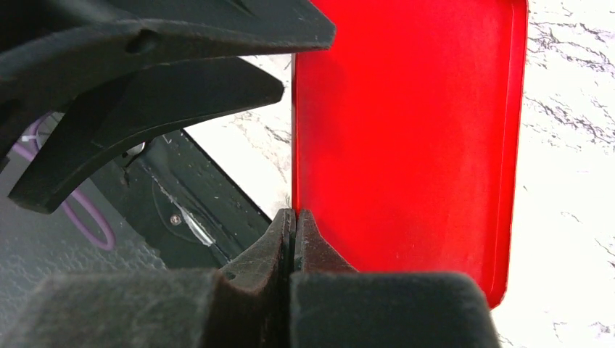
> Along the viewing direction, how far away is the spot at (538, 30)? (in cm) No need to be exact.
It's 27 cm away.
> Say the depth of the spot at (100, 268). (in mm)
Approximately 375 mm.
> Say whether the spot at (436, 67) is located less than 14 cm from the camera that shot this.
No.
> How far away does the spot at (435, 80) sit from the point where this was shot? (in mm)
Its depth is about 196 mm.
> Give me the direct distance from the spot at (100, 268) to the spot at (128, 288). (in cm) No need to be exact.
Somewhere around 43 cm.
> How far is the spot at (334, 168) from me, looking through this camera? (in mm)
Around 166 mm.
